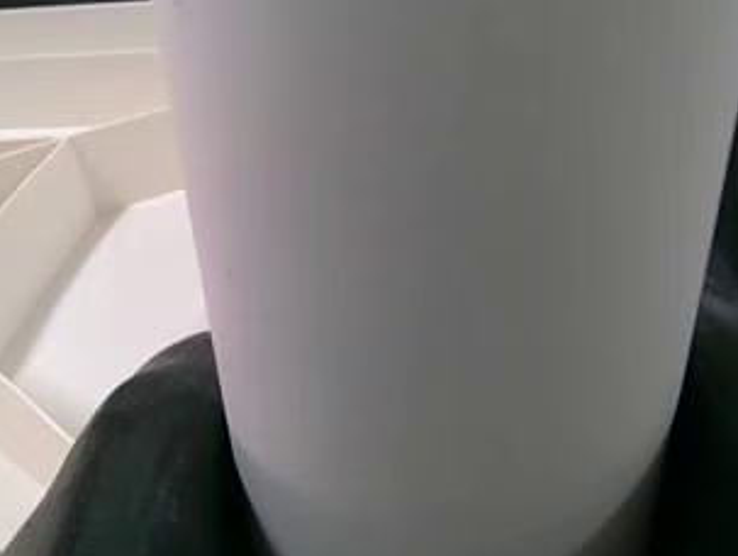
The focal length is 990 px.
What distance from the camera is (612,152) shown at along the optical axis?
0.181ft

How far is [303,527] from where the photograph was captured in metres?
0.07

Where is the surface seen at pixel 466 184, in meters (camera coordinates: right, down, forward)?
(0.005, -0.005, 0.054)

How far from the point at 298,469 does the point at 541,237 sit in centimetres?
2.3

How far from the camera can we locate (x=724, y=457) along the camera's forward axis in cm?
6.6

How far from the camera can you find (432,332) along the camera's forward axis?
0.06 m

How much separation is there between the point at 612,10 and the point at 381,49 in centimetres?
1.2

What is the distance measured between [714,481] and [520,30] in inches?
1.37

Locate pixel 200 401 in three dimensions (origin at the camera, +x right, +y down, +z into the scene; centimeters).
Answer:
(-1.2, 0.9, 7.2)

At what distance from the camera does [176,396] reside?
0.07 meters

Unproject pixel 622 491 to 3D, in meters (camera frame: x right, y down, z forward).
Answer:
(0.017, 0.015, 0.068)

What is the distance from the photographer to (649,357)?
0.06m

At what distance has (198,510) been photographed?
64 mm

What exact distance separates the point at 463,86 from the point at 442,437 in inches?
0.85

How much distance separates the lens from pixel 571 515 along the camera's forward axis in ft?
0.22

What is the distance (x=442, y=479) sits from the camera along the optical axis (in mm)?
62
